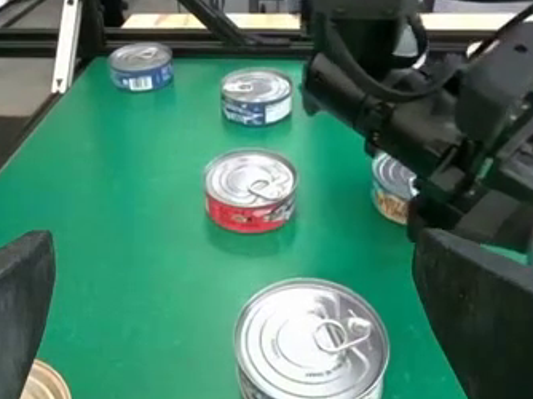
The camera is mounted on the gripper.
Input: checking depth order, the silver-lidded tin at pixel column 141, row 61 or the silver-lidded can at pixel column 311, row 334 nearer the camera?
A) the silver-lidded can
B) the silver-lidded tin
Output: A)
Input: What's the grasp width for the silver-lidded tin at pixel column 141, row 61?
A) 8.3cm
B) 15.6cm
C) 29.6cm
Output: A)
